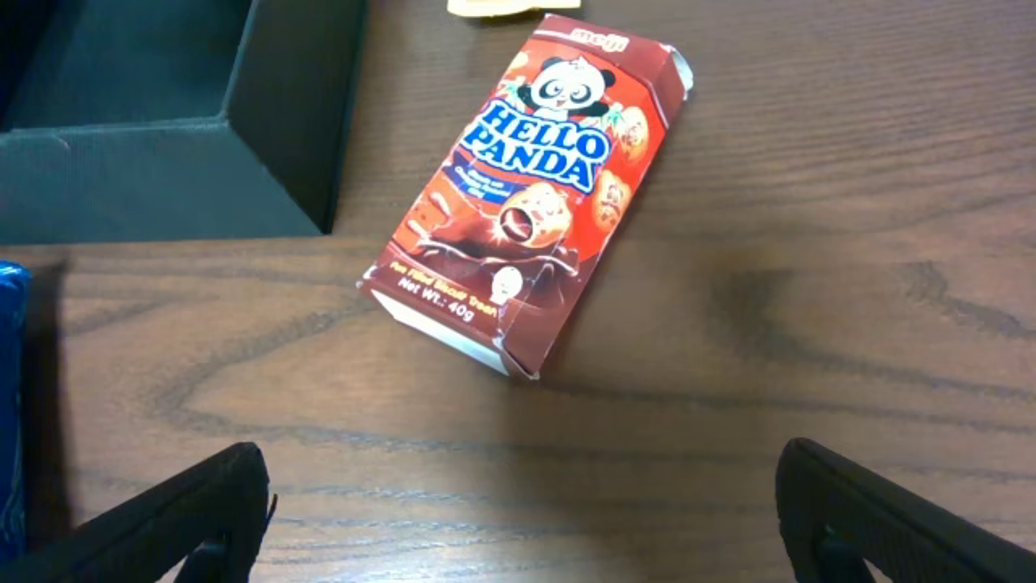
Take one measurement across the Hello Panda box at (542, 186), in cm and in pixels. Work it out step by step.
Physical size ≈ 6.9 cm
Edge pixels: (457, 141), (615, 226)
Size in pixels = √((615 − 457)² + (226 − 141)²) = 179 px
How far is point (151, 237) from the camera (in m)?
0.238
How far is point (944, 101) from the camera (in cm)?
23.9
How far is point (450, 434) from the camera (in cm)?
20.0
